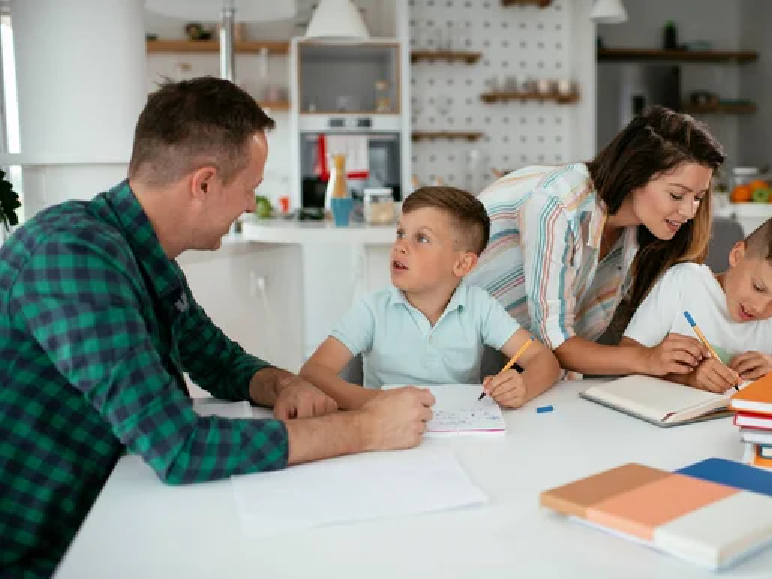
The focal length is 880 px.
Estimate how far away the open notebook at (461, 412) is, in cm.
139.5
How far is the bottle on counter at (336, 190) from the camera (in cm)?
411.7
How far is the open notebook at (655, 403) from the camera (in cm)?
143.6
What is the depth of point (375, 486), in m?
1.052
